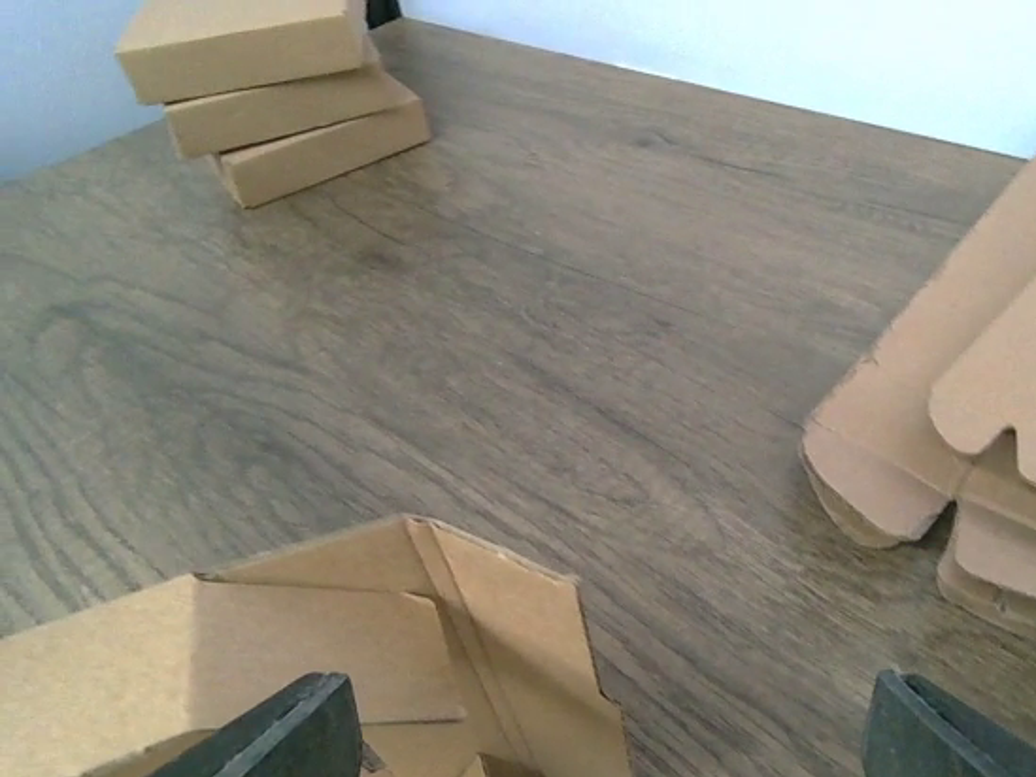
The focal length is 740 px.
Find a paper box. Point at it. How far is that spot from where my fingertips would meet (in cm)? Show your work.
Where the fingertips would meet: at (612, 718), depth ≈ 9.5 cm
Paper box: at (182, 48), depth ≈ 41.4 cm
Forward = object depth - fingertip depth = 41.4 - 9.5 = 31.9 cm
Right of the fingertips ≈ -23.9 cm
Down from the fingertips ≈ -26.4 cm
Distance = √(forward² + right² + down²) = √(31.9² + (-23.9)² + (-26.4)²) = 47.8 cm
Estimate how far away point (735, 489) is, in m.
0.28
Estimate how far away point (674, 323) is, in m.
0.35
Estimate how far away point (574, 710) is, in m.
0.15
